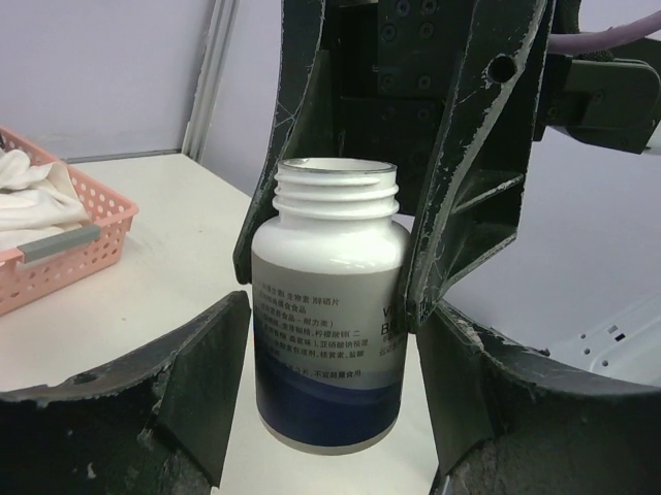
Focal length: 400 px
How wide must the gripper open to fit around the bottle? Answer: The real-world width of the bottle is close to 41 millimetres.
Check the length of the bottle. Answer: Tip to tip, the bottle measures about 90 millimetres.
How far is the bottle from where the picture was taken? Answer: The bottle appears at a camera distance of 102 millimetres.
